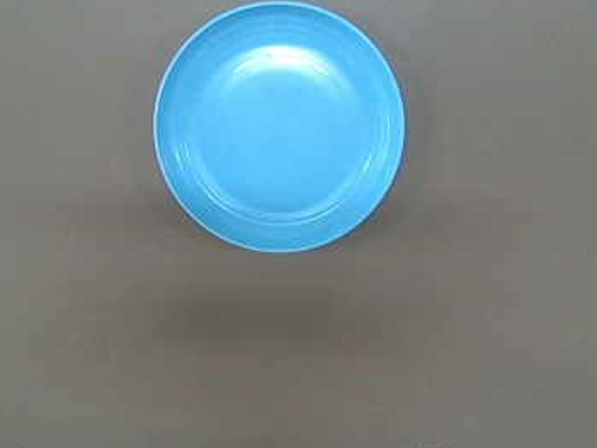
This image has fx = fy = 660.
Which is the far one, pixel (312, 445) or pixel (249, 4)? Format: JSON
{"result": "pixel (312, 445)"}
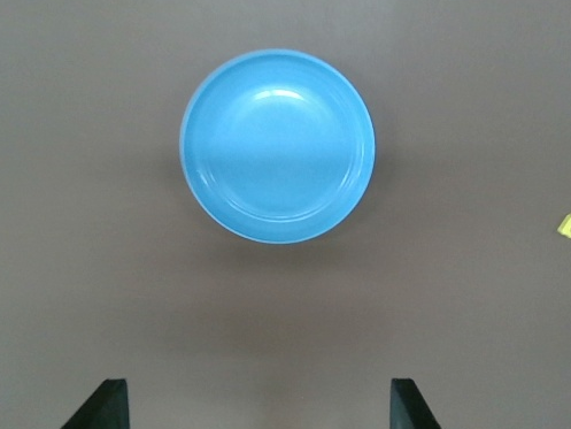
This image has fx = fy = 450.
Which is the far one, pixel (103, 331) or pixel (512, 12)? Format: JSON
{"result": "pixel (103, 331)"}
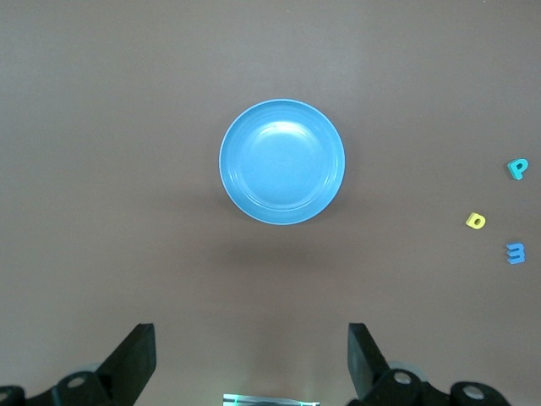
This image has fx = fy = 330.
Which is the far one, pixel (198, 273) or pixel (302, 24)? Format: JSON
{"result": "pixel (198, 273)"}
